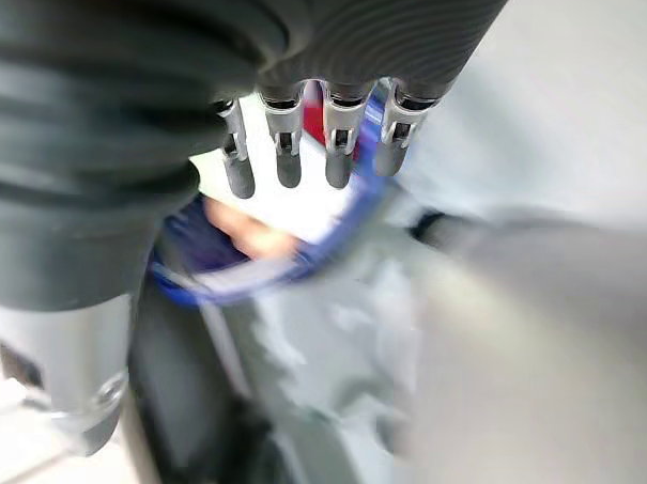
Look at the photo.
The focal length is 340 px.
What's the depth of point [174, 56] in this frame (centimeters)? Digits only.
4.4
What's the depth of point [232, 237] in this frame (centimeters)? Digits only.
53.0
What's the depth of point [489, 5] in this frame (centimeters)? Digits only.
7.0
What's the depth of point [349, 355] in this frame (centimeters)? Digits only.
74.1
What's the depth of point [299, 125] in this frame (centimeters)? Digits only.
15.6
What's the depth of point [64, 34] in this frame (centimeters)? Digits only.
3.4
